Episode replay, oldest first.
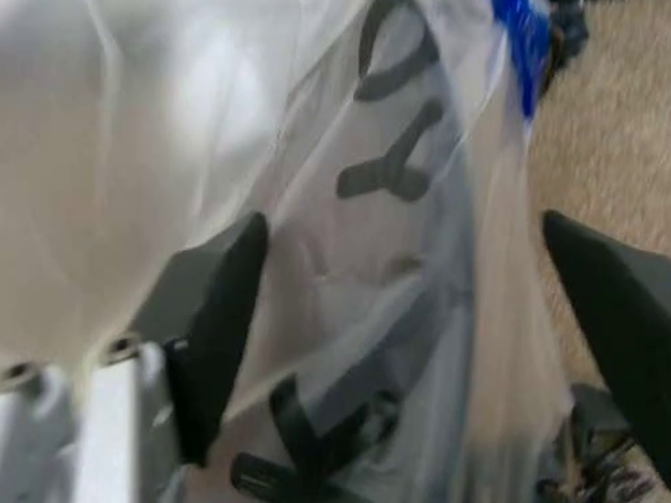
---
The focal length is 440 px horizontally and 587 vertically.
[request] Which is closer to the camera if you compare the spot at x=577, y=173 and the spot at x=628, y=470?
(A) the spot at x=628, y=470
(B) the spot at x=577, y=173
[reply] (A) the spot at x=628, y=470
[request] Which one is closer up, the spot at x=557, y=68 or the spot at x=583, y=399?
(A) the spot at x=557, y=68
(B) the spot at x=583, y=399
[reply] (B) the spot at x=583, y=399
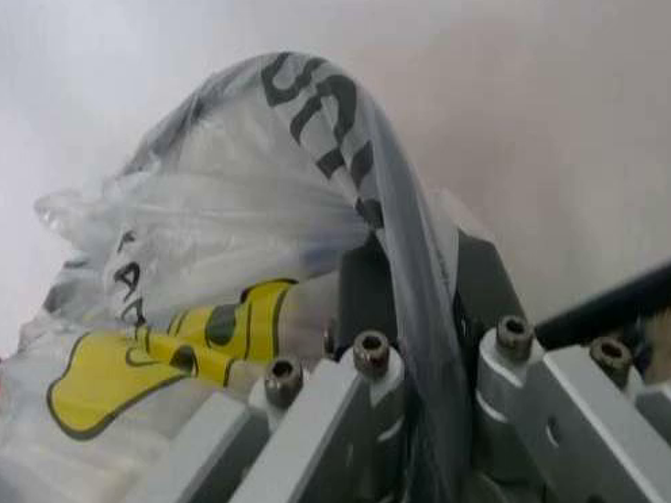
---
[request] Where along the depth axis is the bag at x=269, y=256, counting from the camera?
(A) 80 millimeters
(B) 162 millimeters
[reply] (B) 162 millimeters
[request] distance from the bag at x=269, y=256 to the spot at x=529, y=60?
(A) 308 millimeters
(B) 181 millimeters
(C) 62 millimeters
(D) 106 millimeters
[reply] (A) 308 millimeters
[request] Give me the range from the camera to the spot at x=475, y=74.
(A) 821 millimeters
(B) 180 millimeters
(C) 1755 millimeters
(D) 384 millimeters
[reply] (D) 384 millimeters
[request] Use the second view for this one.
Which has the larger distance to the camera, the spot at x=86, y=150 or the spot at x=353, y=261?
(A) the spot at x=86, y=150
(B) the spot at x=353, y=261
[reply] (A) the spot at x=86, y=150
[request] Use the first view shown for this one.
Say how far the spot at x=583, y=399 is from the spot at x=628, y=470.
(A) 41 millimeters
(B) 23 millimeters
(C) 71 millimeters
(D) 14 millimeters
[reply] (A) 41 millimeters
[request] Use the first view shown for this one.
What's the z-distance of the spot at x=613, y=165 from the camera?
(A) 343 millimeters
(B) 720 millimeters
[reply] (A) 343 millimeters
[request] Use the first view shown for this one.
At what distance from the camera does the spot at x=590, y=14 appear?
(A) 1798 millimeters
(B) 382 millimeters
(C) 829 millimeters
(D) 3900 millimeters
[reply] (B) 382 millimeters
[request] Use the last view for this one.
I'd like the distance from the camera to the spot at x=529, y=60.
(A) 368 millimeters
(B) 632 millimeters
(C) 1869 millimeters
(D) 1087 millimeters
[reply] (A) 368 millimeters
